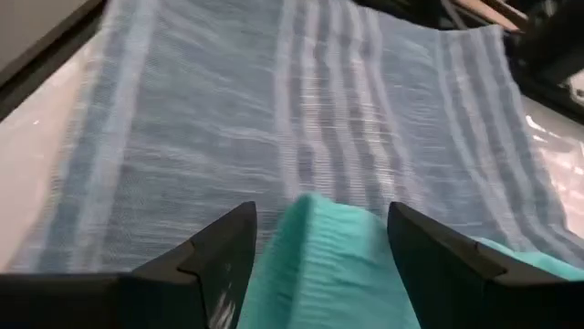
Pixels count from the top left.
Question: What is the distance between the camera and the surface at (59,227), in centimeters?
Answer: 9.6 centimeters

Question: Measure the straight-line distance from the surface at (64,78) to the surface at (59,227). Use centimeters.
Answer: 10.2 centimeters

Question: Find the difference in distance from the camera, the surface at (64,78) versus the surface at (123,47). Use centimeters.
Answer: 2.9 centimeters

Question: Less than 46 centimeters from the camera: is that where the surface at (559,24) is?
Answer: yes

